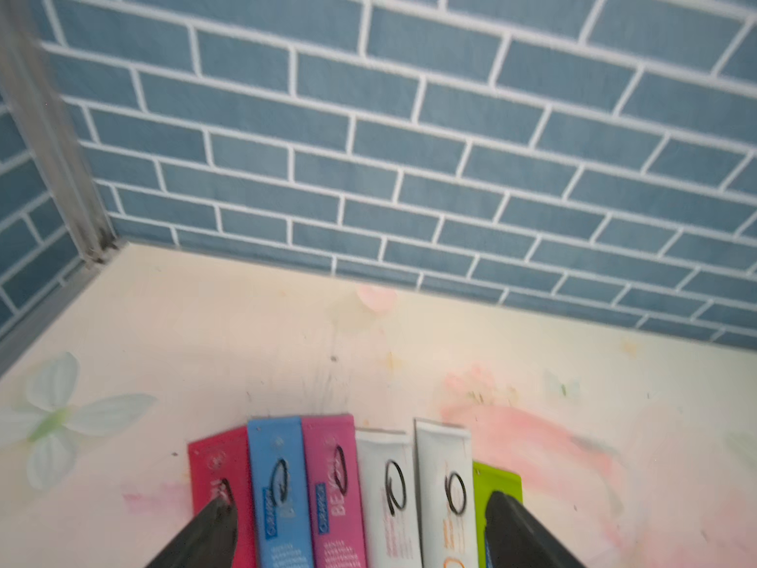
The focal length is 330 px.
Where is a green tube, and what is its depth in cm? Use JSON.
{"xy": [492, 479], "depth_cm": 27.2}
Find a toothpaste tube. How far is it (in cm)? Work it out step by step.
Position in the image: (336, 522)
Edges: (310, 504), (360, 499)
Size in pixels = √((360 − 310)² + (504 − 499)²) = 50 px
True size ≈ 3.5 cm
Depth = focal length × true size / size in pixels = 330 × 3.5 / 50 = 23.1 cm
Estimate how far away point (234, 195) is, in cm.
40.7
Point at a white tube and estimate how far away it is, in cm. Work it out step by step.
Position in the image: (443, 443)
Edges: (421, 504), (473, 501)
Size in pixels = √((473 − 421)² + (504 − 501)²) = 52 px
True size ≈ 4.2 cm
Depth = focal length × true size / size in pixels = 330 × 4.2 / 52 = 26.7 cm
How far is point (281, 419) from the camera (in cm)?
27.1
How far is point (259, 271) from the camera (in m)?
0.405
